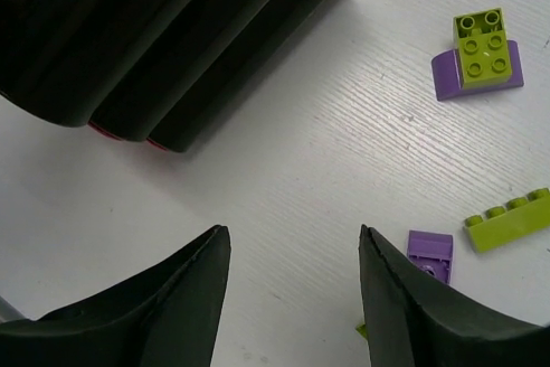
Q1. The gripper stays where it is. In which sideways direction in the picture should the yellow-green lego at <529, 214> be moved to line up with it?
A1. left

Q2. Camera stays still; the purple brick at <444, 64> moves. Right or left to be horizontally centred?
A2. left

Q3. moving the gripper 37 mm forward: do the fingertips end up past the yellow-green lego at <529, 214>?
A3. no

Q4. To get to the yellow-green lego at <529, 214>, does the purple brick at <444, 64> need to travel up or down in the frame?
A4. down

